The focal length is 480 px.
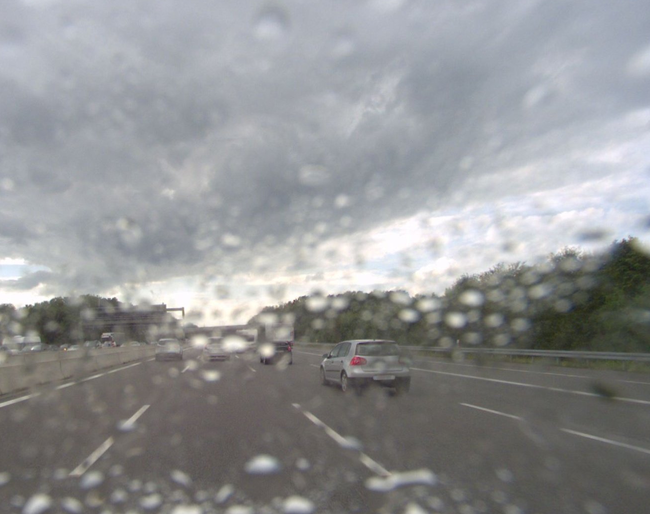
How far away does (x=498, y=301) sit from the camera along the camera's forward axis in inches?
1839

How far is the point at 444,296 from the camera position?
182 ft

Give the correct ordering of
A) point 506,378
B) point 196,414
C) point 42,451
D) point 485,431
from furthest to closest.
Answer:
point 506,378
point 196,414
point 485,431
point 42,451

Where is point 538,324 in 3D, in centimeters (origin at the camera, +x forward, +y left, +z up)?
(4434, -1657, -573)

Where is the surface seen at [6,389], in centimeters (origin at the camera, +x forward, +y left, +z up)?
(1227, 940, -376)

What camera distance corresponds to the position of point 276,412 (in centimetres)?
979

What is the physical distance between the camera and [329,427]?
816cm

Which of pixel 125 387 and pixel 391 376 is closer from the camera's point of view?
pixel 391 376

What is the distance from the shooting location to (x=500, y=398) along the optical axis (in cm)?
1239

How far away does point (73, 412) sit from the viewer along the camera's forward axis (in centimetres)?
905

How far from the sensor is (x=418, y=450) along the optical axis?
258 inches

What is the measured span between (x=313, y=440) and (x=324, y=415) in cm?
232

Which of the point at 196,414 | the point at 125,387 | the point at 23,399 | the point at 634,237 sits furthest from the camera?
the point at 634,237

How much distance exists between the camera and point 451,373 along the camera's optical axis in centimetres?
2062

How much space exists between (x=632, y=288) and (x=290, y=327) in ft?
94.9

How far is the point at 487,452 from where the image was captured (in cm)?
656

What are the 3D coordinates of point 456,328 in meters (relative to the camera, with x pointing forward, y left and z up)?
(55.55, -13.20, -7.73)

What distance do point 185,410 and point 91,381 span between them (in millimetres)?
9045

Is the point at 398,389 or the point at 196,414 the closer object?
the point at 196,414

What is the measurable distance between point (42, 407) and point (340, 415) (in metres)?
6.83

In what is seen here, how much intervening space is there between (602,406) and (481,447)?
5.70 metres

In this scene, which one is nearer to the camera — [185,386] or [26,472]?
[26,472]

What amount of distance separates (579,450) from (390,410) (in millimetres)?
3779
